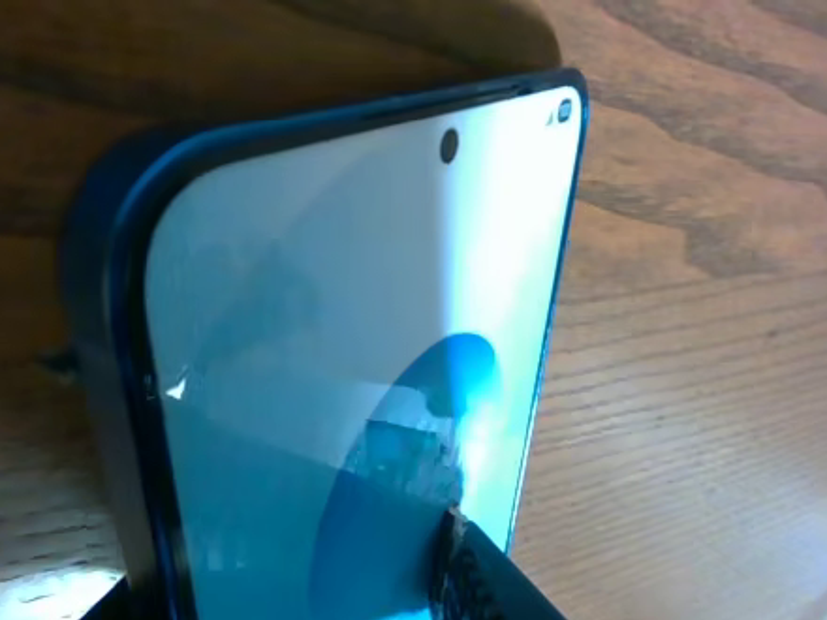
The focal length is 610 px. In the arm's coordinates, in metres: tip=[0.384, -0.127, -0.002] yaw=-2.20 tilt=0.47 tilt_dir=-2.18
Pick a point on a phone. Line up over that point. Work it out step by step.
Phone: at (312, 254)
Spot straight below the gripper: (325, 554)
Gap right in the image ~ -0.005 m
Gap up in the image ~ 0.052 m
Image right, in the arm's axes = (cos(yaw), sin(yaw)) = (cos(-2.20), sin(-2.20)) = (-0.589, -0.808)
Image up, in the arm's axes = (-sin(yaw), cos(yaw)) = (0.808, -0.589)
Move = gap right * image right + gap up * image up = -0.005 * (-0.589, -0.808) + 0.052 * (0.808, -0.589) = (0.045, -0.027) m
Goal = tip + move = (0.384, -0.127) + (0.045, -0.027) = (0.429, -0.154) m
Distance to move = sqrt(0.045**2 + (-0.027)**2) = 0.052 m
Lined up before the move (within 0.02 m)? 0.052 >= 0.02, so no
